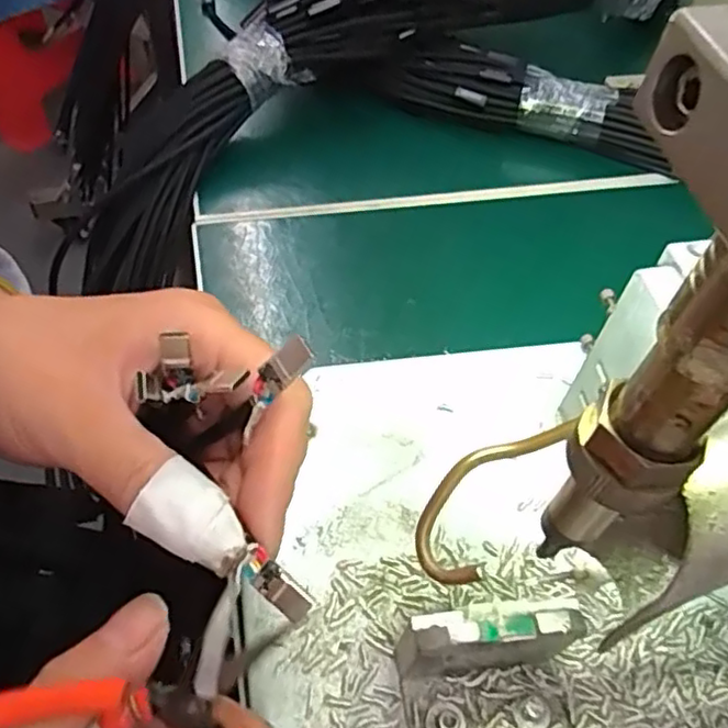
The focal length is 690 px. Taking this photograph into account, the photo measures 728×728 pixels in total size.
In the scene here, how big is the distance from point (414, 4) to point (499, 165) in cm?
10.5

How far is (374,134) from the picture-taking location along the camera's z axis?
17.11 inches

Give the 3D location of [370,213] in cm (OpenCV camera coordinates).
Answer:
(0.3, -8.1, 37.1)

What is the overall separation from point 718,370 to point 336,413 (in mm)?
195

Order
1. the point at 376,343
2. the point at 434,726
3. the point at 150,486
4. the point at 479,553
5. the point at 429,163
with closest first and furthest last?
1. the point at 150,486
2. the point at 434,726
3. the point at 479,553
4. the point at 376,343
5. the point at 429,163

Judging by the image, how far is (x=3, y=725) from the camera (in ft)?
0.495

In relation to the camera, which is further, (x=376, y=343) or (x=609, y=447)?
(x=376, y=343)

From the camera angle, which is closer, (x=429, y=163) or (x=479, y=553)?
(x=479, y=553)

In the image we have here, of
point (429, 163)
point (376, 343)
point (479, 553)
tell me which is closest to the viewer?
point (479, 553)

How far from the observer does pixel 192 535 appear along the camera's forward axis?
164mm

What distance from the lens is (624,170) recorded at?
409mm

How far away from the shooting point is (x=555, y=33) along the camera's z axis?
458 mm

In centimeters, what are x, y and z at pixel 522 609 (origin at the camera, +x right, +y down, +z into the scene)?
(4.5, 7.0, 19.9)

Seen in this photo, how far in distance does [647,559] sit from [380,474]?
113mm

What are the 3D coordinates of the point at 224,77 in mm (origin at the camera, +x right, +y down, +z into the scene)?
(-75, -154, 367)

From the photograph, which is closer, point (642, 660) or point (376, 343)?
point (642, 660)

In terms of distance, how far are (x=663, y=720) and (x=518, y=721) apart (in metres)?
0.048

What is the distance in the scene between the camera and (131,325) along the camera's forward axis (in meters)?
0.186

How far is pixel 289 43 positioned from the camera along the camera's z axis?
37.6cm

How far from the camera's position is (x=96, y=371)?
178mm

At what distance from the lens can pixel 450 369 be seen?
29.5cm

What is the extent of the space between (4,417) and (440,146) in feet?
1.080

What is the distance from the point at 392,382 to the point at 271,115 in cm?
22.2
